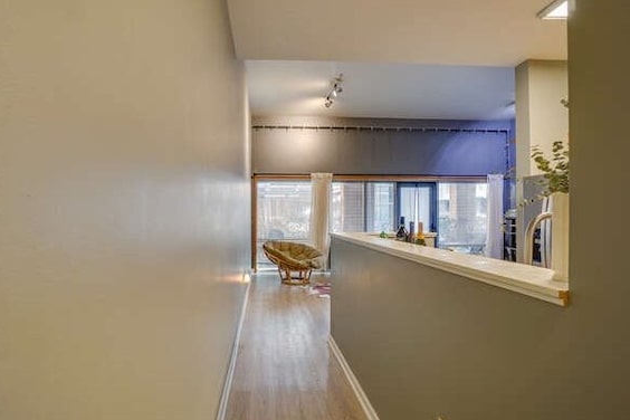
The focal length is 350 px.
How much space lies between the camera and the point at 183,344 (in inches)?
45.7

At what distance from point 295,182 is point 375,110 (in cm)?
213

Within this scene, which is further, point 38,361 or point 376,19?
point 376,19

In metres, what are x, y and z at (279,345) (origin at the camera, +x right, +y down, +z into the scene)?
(-0.33, 1.26, 3.18)

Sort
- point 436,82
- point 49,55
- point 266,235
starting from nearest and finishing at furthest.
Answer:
point 49,55 → point 436,82 → point 266,235

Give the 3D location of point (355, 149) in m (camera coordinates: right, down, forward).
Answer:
(0.83, -1.25, 7.32)

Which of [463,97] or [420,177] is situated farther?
[420,177]

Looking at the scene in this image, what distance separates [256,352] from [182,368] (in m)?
2.00

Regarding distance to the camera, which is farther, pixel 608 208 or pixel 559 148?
pixel 559 148

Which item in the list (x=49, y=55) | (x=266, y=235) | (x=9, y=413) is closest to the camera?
(x=9, y=413)

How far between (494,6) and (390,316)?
95.2 inches

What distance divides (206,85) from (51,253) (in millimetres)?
1381

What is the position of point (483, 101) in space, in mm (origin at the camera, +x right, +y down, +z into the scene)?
(2975, -1928, 6415)

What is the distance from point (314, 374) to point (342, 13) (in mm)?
2713

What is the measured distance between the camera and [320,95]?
5908mm

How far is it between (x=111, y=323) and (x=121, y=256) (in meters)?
0.13

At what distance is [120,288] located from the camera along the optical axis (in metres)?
0.67

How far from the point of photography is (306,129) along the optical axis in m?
7.23

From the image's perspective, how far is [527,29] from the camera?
3080 millimetres

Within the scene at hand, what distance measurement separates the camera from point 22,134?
405 mm

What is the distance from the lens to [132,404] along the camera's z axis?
28.4 inches

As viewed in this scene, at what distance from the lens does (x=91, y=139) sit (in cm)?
56

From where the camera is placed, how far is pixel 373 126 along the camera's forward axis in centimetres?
742
